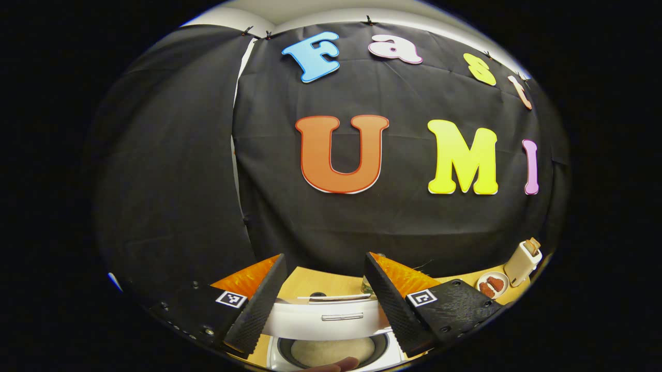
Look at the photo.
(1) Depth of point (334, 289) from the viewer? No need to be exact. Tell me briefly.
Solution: About 47 centimetres from the camera.
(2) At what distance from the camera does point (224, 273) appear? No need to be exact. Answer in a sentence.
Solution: Point (224, 273) sits about 47 centimetres away.
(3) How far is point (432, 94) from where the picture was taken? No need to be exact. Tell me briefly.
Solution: Looks like 40 centimetres.
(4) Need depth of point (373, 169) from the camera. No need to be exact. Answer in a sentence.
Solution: I'd estimate 50 centimetres.
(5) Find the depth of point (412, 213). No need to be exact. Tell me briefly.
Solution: Somewhere near 49 centimetres.
